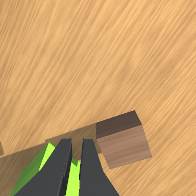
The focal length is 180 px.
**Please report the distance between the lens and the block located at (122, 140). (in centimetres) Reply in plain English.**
The range from the camera to the block located at (122, 140) is 13.3 centimetres.

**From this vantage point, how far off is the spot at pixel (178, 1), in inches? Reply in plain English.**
Along the camera's viewing axis, the spot at pixel (178, 1) is 4.8 inches out.

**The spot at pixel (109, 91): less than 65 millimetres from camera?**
No.

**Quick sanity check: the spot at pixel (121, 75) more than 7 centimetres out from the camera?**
Yes.

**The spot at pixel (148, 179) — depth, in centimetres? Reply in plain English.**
The camera is separated from the spot at pixel (148, 179) by 17.9 centimetres.

